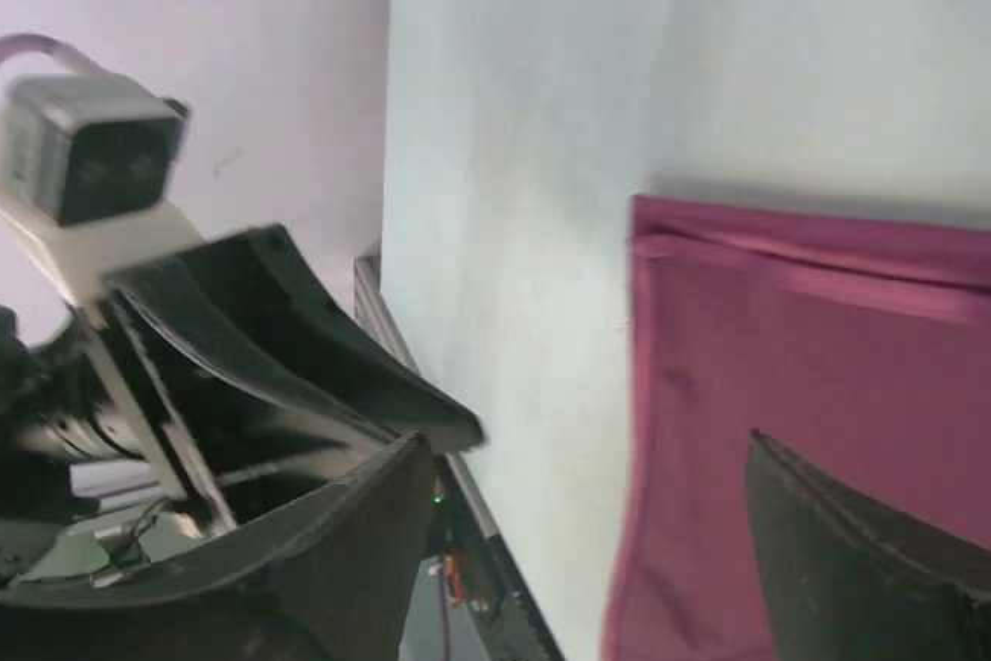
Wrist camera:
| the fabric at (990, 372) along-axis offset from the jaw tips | 2 centimetres |
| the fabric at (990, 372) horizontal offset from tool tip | 10 centimetres to the right |
